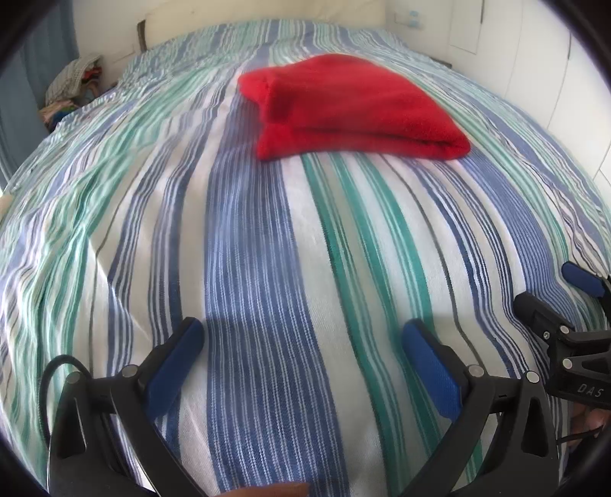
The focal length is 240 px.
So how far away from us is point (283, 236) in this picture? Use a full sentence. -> As far as I can tell, point (283, 236) is 11.9 cm from the camera.
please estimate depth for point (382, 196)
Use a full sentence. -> From where the picture was taken, point (382, 196) is about 13.4 cm away.
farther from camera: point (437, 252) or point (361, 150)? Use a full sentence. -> Of the two, point (437, 252) and point (361, 150), the farther is point (361, 150).
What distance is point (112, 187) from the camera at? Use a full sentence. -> As far as I can tell, point (112, 187) is 14.7 cm from the camera.
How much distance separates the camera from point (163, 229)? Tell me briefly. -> Point (163, 229) lies at roughly 12.1 cm from the camera.
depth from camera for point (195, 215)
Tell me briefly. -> The depth of point (195, 215) is 12.8 cm.
